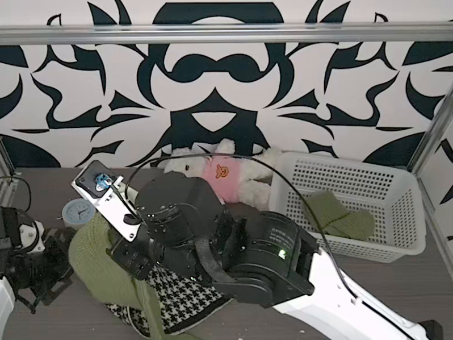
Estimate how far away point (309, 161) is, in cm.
112.2
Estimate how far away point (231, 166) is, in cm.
110.5
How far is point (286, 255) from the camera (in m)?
0.39
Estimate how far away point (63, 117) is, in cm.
113.0
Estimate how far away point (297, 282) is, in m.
0.39
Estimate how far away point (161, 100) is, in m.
1.10
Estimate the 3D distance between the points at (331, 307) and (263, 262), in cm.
8.5
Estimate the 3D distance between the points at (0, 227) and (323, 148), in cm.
90.3
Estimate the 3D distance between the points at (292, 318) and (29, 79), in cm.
89.5
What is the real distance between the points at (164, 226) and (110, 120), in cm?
81.5
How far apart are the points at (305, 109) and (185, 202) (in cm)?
83.8
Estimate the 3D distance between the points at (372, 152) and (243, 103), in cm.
41.4
